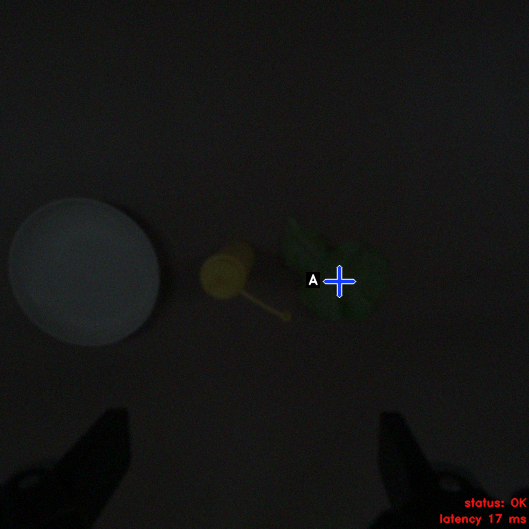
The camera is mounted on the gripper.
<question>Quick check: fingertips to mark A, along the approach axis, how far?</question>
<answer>0.402 m</answer>
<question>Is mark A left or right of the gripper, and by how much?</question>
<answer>right by 0.084 m</answer>
